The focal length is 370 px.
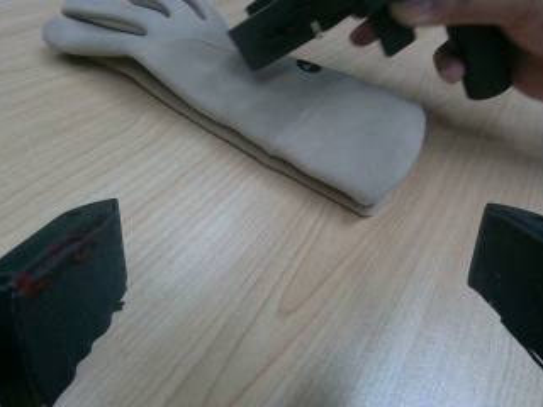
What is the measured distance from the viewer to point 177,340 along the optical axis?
0.424ft

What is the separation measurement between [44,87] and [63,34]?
37mm

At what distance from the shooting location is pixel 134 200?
16.9cm

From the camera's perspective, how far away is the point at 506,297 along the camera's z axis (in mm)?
81

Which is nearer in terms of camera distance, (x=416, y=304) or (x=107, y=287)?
(x=107, y=287)

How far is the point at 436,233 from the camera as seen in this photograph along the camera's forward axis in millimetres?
182

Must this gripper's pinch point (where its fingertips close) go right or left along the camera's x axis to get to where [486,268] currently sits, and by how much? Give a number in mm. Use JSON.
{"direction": "right", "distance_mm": 43}

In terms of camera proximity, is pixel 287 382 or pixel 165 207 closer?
pixel 287 382

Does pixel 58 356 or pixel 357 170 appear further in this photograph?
pixel 357 170

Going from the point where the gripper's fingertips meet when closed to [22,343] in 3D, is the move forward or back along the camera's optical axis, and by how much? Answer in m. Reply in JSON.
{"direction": "back", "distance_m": 0.059}

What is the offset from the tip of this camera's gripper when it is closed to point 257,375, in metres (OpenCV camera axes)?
(-0.012, 0.051, 0.011)

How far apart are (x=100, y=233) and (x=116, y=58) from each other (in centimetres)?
19.9

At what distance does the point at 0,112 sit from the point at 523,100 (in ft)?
1.167

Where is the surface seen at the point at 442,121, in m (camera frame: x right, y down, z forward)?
(0.116, -0.056, 0.252)

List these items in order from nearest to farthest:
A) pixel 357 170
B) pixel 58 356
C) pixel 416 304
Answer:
pixel 58 356, pixel 416 304, pixel 357 170

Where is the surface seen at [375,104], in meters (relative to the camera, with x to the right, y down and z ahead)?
(0.055, -0.052, 0.195)

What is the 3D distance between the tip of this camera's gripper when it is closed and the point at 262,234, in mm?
54

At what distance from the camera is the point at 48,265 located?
0.060m

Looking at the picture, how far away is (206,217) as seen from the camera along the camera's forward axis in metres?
0.168

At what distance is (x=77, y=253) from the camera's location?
2.62 inches

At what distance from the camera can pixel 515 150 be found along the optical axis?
241 millimetres

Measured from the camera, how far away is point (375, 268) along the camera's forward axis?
0.532 feet

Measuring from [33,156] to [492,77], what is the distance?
23.9 cm

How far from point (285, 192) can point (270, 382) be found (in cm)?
9.1

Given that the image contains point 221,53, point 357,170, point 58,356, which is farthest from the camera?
point 221,53

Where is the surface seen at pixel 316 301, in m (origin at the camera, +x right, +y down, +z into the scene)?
(0.018, 0.039, 0.147)

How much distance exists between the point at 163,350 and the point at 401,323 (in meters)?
0.091
